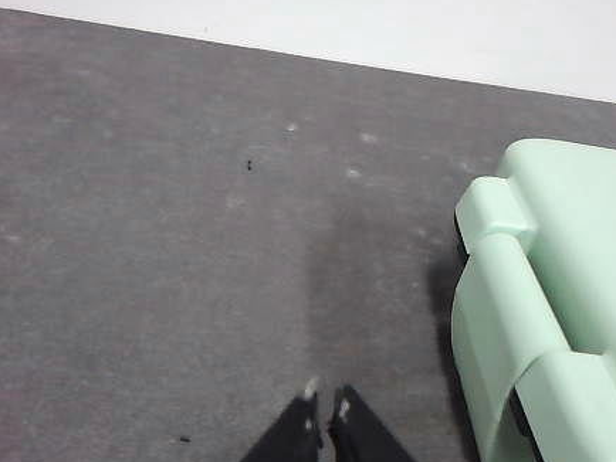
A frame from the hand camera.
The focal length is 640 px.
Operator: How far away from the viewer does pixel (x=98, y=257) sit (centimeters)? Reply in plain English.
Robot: It's 34.7 cm away.
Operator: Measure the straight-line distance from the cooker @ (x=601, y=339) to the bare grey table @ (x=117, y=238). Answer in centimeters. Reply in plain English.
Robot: I'd say 25.6 cm.
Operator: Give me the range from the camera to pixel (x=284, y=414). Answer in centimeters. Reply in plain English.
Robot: About 10.7 cm from the camera.
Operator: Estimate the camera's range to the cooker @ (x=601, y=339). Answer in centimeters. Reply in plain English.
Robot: Somewhere near 21.3 cm.
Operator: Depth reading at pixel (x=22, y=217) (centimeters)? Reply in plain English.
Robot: It's 36.8 cm away.
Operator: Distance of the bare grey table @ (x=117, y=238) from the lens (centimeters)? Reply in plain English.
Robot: It's 36.3 cm away.
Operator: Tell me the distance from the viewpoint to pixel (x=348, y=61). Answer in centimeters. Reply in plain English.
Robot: Around 70.8 cm.
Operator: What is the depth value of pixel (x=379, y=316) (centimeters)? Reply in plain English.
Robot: The camera is 33.5 cm from pixel (x=379, y=316).
